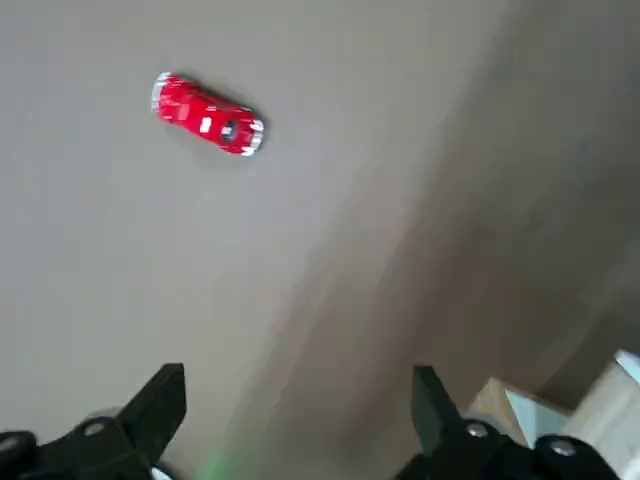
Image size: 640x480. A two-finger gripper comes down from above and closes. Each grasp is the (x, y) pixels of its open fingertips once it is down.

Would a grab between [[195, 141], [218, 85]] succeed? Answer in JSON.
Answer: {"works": true}

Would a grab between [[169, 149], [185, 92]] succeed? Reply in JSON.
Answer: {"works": false, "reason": "finger_hits_object"}

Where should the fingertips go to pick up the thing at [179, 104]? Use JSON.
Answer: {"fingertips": [[198, 141], [217, 85]]}

